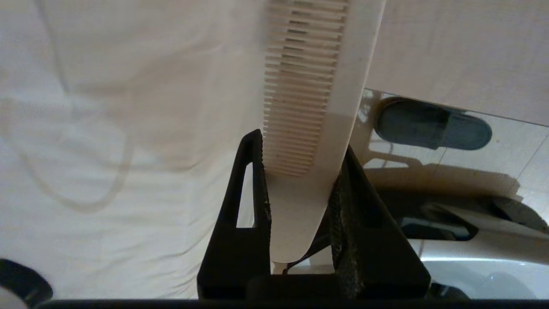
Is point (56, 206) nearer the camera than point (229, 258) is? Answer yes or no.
No.

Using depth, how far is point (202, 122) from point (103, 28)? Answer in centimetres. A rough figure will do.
Close to 7 centimeters.

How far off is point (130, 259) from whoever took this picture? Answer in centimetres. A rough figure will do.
I'd estimate 22 centimeters.

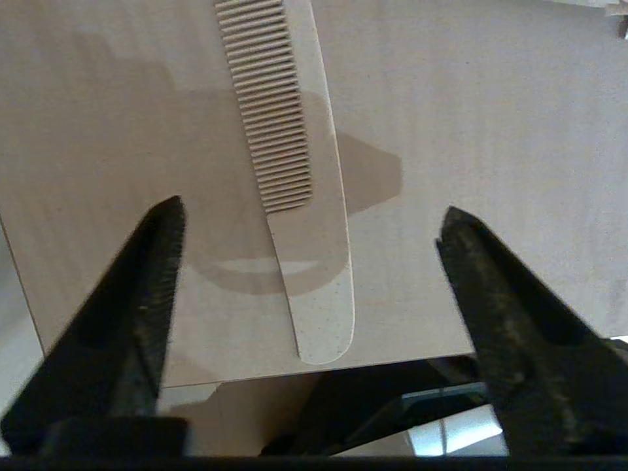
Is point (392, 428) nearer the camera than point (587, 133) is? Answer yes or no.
No.

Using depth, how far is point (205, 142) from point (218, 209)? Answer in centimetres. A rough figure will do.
Close to 2 centimeters.

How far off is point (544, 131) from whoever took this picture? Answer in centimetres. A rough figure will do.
I'd estimate 15 centimeters.

